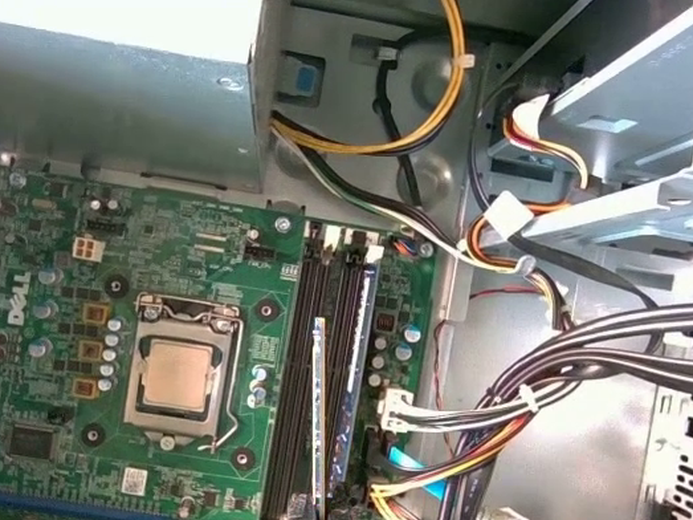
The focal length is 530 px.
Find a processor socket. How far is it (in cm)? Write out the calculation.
Location: (186, 354)
Edge pixels: (176, 444), (194, 300)
Size in pixels = sqrt((194 - 176)**2 + (444 - 300)**2) = 145 px
Real size ~ 7.2 cm
Distance from the camera = focal length * real size / size in pixels = 530 * 7.2 / 145 = 26.3 cm
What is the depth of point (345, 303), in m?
0.26
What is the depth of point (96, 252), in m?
0.26
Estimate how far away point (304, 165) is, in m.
0.27
